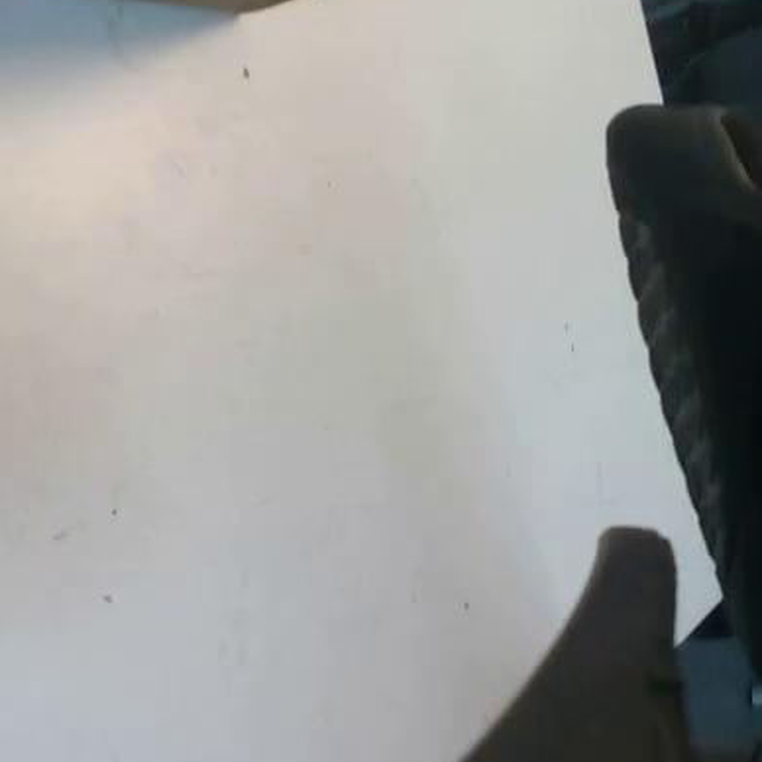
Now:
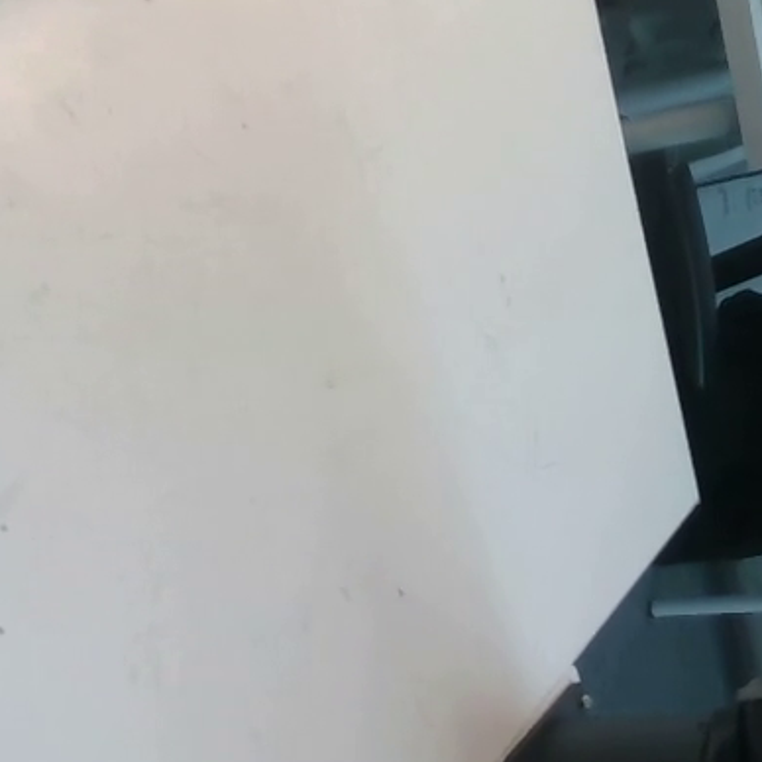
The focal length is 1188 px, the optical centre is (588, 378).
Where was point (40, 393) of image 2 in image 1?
[150, 402]
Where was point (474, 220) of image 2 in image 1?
[540, 273]
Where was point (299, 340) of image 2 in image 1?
[376, 371]
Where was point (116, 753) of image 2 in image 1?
[210, 715]
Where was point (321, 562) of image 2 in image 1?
[394, 569]
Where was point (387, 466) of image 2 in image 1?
[457, 488]
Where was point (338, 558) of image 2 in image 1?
[410, 567]
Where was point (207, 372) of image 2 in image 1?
[293, 393]
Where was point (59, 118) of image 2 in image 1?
[171, 175]
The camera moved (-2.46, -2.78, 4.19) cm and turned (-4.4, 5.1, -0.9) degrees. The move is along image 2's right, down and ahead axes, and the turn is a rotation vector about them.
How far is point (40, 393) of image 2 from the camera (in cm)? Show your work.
Match in image 1: (150, 402)
Lens distortion: small
With the camera's turn undone = (150, 402) rotated by (4.4, -5.1, 0.9) degrees = (25, 302)
Disparity in y = 302 - 393 = -91 px
Pixels from centre = 302 - 378 = -76 px
Depth = (focal length * move down - pixels from centre * move ahead) / disparity = (1188 * (-2.78) - (-76) * 4.19) / (-91) = (-3302.64 - (-318.44)) / (-91) = -2984.2 / (-91) = 32.8 cm
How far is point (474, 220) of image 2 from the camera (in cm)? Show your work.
Match in image 1: (540, 273)
Lens distortion: small
With the camera's turn undone = (540, 273) rotated by (4.4, -5.1, 0.9) degrees = (435, 177)
Disparity in y = 177 - 220 = -43 px
Pixels from centre = 177 - 378 = -201 px
Depth = (focal length * move down - pixels from centre * move ahead) / disparity = (1188 * (-2.78) - (-201) * 4.19) / (-43) = (-3302.64 - (-842.19)) / (-43) = -2460.45 / (-43) = 57.2 cm
